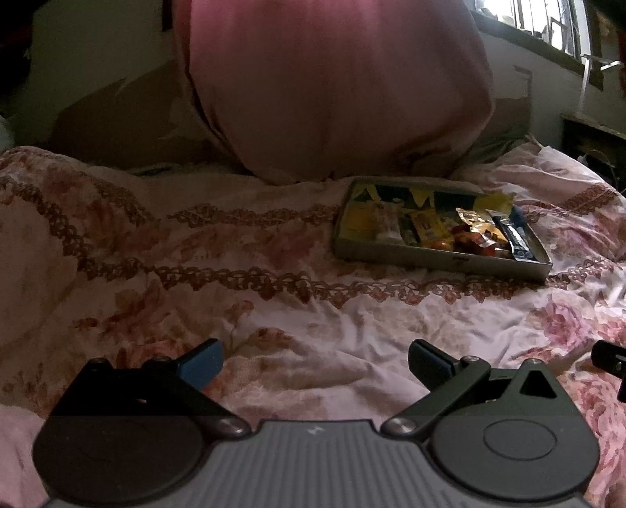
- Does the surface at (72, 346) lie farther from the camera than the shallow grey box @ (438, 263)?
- No
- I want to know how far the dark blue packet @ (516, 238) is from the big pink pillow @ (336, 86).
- 57.7 cm
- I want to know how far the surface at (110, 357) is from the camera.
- 25.6 cm
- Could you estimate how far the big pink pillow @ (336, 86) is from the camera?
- 65.4 cm
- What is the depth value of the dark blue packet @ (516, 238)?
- 39.1 cm
